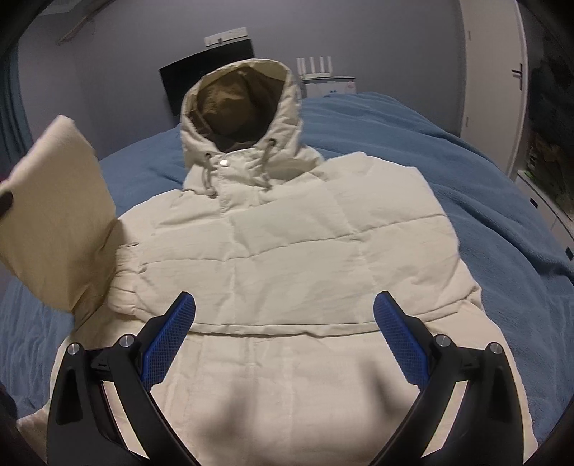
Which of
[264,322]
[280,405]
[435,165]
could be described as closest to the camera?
[280,405]

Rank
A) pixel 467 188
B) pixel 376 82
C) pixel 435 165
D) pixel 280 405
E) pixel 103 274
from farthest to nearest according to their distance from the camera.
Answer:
pixel 376 82 → pixel 435 165 → pixel 467 188 → pixel 103 274 → pixel 280 405

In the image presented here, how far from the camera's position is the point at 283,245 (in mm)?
247

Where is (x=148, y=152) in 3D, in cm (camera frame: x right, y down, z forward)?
(-52.6, -31.2, 68.4)

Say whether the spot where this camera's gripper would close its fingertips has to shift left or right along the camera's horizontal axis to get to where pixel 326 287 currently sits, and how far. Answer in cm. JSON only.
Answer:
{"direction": "right", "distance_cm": 3.8}

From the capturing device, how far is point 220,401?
14.7 centimetres

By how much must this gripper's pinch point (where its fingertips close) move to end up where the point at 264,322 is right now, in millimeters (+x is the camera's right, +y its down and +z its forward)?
(-22, 48, 71)

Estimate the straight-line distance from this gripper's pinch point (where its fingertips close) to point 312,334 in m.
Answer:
0.086

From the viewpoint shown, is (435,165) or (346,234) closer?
(346,234)

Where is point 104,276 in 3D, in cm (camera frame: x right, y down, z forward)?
(-26.3, 6.2, 23.6)

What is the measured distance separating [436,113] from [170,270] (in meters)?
2.336

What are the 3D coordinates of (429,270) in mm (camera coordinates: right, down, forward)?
(146, 37, 191)

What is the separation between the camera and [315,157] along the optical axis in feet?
1.181

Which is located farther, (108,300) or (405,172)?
(405,172)

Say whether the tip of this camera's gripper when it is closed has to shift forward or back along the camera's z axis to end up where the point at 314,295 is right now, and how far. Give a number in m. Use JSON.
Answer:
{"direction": "forward", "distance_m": 0.076}

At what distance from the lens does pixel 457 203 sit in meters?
0.276

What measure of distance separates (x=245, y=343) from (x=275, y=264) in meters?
0.088

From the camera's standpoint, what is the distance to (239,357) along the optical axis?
18.4 centimetres

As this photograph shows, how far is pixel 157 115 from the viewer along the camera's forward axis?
58.26 inches

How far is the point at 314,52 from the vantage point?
3.972ft

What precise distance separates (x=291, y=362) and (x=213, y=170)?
0.326 meters

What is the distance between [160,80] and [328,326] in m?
2.056

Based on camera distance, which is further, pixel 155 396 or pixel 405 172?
pixel 405 172

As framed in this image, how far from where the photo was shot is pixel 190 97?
368 mm

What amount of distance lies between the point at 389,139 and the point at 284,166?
0.264 m

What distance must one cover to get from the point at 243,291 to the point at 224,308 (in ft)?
0.088

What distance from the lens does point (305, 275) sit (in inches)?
8.61
